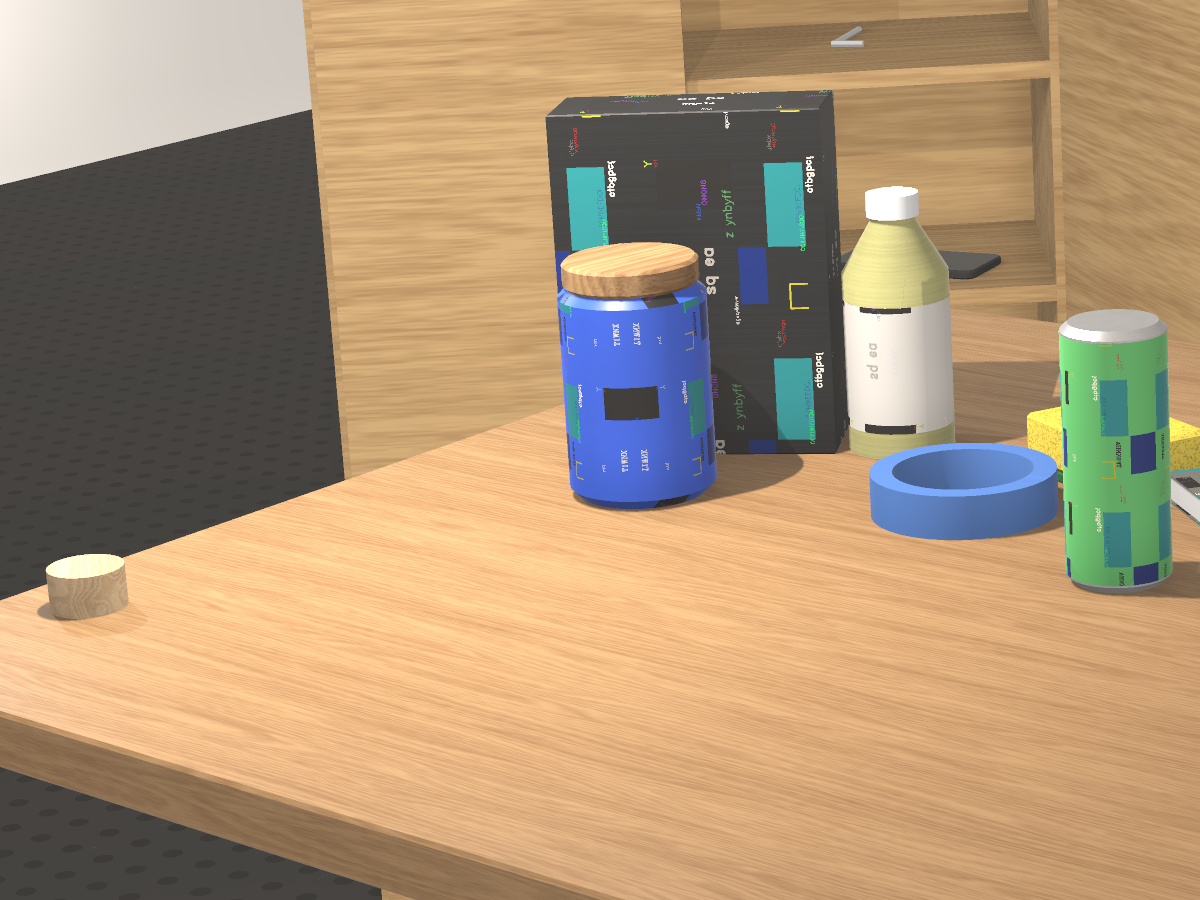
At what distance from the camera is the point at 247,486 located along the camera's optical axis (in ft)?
16.289

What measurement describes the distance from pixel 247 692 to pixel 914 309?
1.598 feet

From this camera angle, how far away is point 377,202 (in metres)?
3.154

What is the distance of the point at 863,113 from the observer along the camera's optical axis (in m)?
3.401

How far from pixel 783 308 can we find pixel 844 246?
1393 mm

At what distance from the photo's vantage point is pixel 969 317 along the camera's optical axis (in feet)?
7.501

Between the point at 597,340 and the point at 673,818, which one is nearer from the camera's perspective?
the point at 673,818

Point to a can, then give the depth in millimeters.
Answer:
(1116, 450), 1707 millimeters

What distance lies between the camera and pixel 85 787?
1.637m

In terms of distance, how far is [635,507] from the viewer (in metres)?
1.920

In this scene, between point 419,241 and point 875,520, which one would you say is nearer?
point 875,520

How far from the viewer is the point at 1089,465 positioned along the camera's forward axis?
67.49 inches

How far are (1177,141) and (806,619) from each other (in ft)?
4.138

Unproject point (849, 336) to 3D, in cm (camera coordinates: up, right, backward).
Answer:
(6.4, 14.2, -197.9)

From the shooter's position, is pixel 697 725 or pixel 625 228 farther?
pixel 625 228

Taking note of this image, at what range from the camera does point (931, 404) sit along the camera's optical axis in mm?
1975

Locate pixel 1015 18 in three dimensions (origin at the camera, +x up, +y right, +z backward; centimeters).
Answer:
(41.2, 39.7, -333.5)

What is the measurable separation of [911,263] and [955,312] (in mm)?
352
